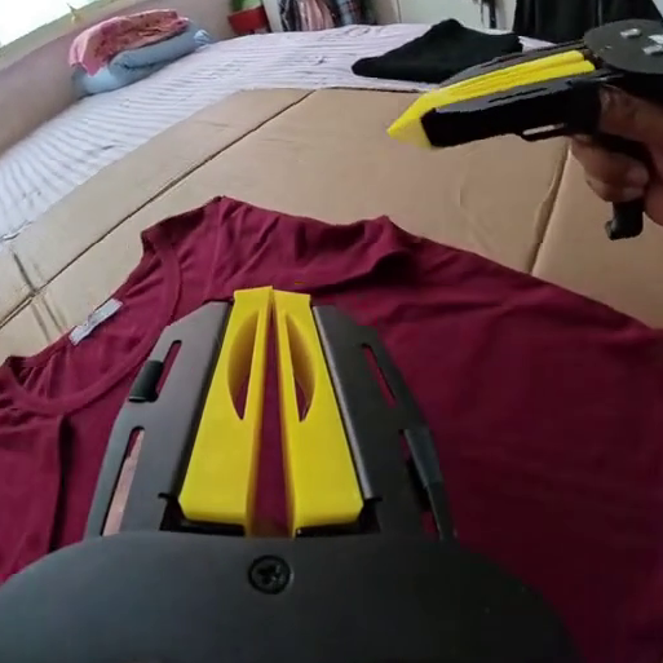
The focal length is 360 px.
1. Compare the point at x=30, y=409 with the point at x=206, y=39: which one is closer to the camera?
point at x=30, y=409
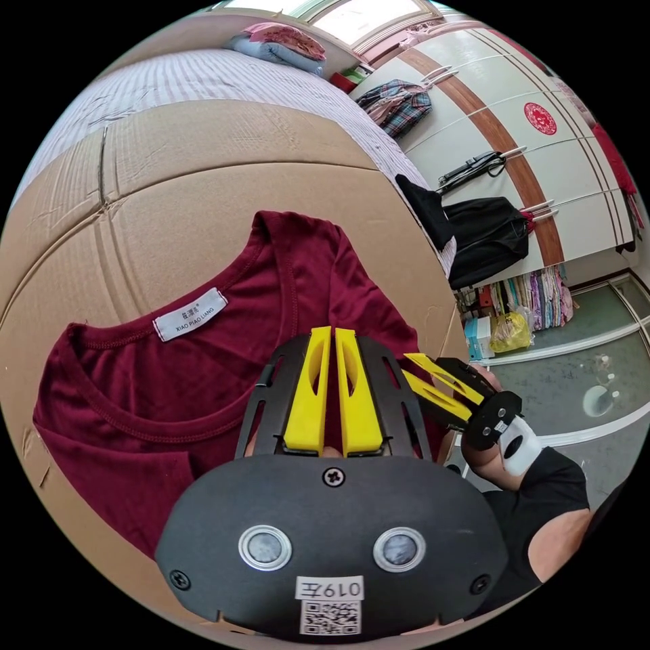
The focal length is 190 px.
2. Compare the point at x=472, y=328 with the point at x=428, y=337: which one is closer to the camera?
point at x=428, y=337
